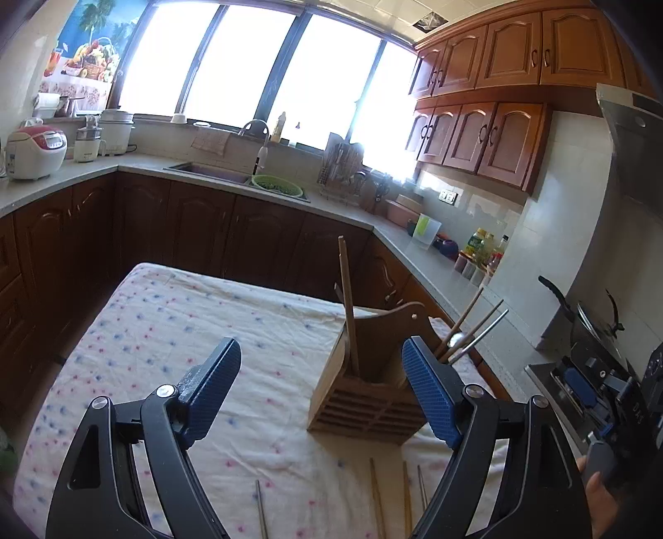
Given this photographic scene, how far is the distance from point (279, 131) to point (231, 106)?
482 mm

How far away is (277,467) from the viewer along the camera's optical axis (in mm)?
220

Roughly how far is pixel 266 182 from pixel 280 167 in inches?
11.92

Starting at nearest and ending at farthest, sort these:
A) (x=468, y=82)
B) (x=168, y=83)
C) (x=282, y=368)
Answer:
(x=282, y=368)
(x=468, y=82)
(x=168, y=83)

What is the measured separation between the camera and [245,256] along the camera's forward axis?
1.295m

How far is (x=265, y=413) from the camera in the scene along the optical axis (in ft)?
0.928

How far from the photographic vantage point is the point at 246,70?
1406 mm

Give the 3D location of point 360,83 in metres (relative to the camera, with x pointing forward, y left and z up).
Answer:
(1.560, -0.321, 1.455)

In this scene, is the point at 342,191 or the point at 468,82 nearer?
the point at 468,82

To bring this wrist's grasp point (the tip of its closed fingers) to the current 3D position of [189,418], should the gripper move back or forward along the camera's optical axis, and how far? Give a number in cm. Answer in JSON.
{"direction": "back", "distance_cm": 6.7}

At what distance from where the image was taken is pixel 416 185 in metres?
1.903

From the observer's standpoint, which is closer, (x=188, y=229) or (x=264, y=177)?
(x=188, y=229)

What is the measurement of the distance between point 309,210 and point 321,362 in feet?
3.112

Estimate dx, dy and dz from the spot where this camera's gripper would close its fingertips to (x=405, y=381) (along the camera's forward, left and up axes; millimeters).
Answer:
(103, -88, -76)

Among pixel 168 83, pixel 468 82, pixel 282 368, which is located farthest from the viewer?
pixel 168 83

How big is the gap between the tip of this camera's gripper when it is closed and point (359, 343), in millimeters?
166

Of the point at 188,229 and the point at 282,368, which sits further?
the point at 188,229

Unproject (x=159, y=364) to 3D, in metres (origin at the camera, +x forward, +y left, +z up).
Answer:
(0.282, 0.216, -0.124)

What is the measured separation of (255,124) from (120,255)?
1201 millimetres

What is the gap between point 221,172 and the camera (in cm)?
145.5

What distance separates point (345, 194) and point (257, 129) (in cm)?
74.7

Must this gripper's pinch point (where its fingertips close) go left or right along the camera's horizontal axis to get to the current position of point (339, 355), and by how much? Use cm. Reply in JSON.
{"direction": "right", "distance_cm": 2.2}

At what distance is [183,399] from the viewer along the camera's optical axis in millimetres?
68

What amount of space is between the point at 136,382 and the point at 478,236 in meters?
1.441

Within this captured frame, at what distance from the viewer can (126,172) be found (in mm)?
966

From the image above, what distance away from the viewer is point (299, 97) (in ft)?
5.139

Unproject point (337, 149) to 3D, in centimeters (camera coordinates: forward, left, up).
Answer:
(144.7, -11.6, 75.8)
